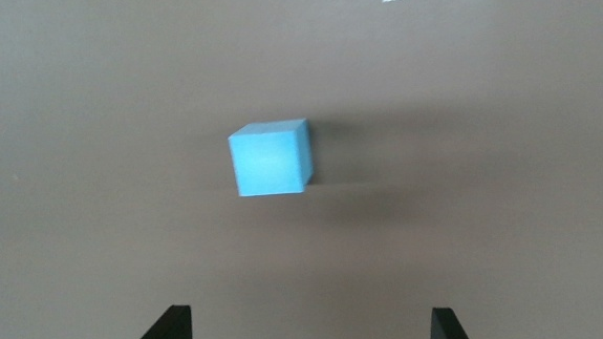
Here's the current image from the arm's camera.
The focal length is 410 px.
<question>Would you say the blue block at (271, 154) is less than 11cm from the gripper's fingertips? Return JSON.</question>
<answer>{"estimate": false}</answer>
